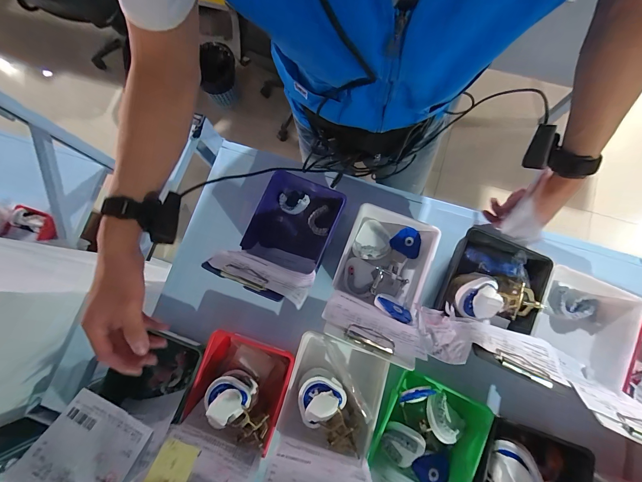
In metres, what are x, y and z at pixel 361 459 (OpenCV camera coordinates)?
(0.063, 0.343, 0.438)

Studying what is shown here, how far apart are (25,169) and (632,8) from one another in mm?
1523

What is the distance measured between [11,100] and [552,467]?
1.402 metres

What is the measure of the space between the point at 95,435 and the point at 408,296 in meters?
0.530

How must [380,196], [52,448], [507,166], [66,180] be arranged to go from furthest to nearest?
[507,166], [66,180], [380,196], [52,448]

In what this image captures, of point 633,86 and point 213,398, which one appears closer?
point 633,86

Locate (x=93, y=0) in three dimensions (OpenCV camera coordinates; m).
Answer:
(-0.838, -0.886, 1.028)

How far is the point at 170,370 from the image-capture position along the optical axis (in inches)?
20.76

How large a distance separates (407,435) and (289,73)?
633mm

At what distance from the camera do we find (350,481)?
1.245ft

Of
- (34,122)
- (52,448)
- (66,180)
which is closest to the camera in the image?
(52,448)

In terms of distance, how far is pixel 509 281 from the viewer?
500mm

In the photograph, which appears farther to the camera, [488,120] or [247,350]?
[488,120]

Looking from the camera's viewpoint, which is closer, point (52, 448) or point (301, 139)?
point (52, 448)

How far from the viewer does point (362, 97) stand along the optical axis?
17.18 inches

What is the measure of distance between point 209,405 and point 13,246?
0.993 meters

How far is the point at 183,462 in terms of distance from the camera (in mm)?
374

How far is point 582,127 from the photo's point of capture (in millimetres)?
387

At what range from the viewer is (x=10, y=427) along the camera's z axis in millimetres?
434

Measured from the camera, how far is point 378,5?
0.232 m

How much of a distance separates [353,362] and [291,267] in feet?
0.712

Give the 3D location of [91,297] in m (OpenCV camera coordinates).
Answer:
(-0.263, 0.065, 0.319)

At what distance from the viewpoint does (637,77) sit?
1.083 feet
